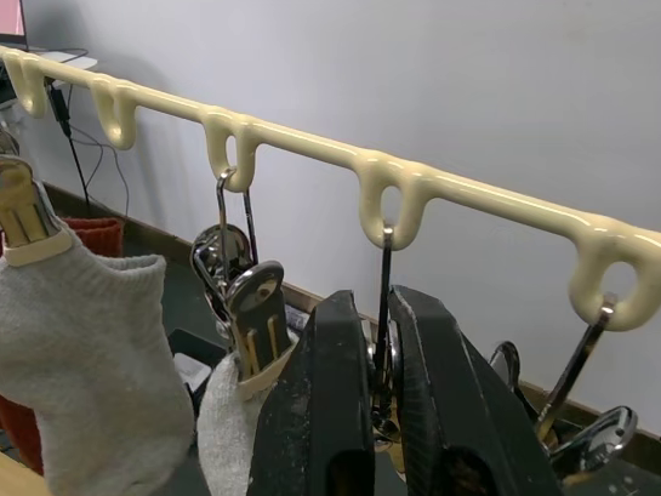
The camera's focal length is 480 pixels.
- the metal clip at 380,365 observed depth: 8.6 centimetres
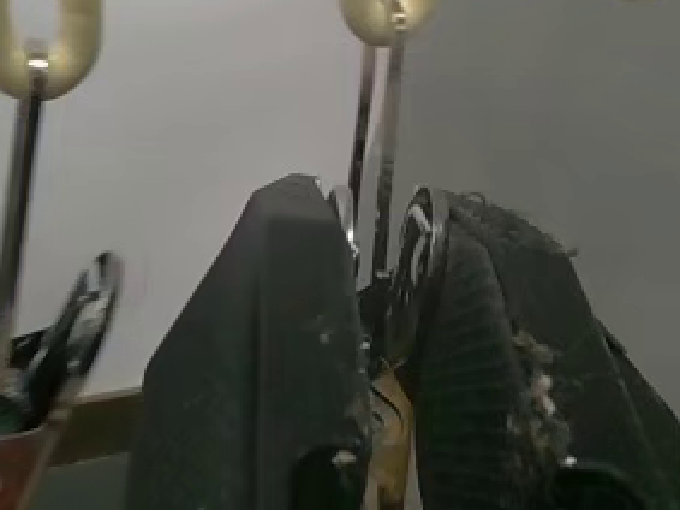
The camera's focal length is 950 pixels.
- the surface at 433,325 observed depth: 8.7 centimetres
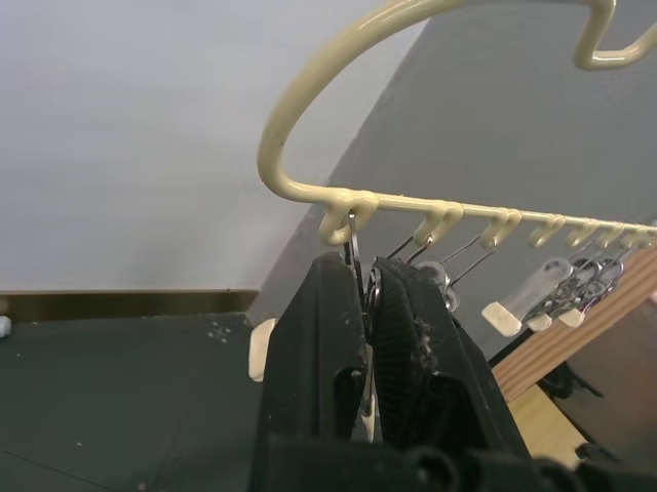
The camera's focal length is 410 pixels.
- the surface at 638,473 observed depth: 5.7 centimetres
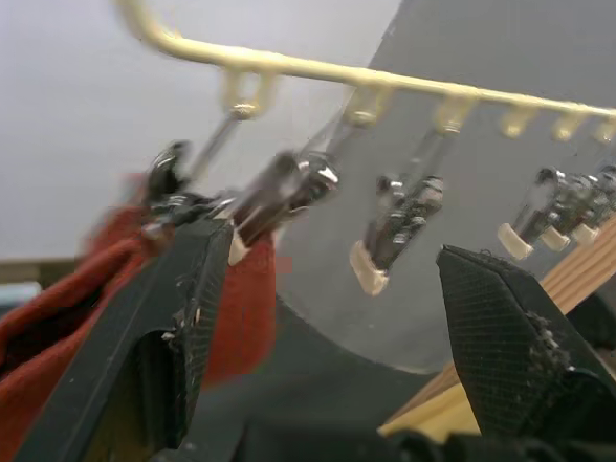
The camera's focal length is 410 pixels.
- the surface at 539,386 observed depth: 6.7 centimetres
